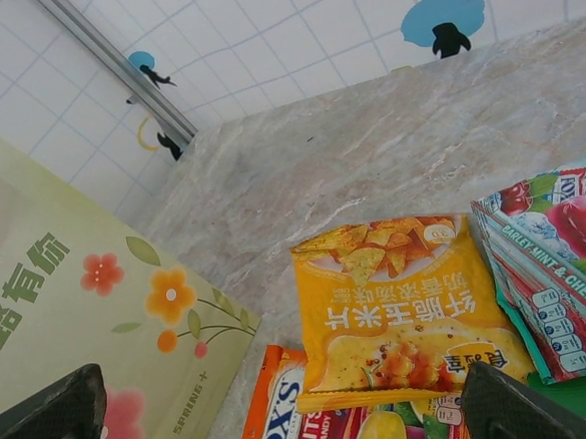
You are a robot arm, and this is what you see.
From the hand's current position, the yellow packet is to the right.
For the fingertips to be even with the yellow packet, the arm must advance 11.9cm.
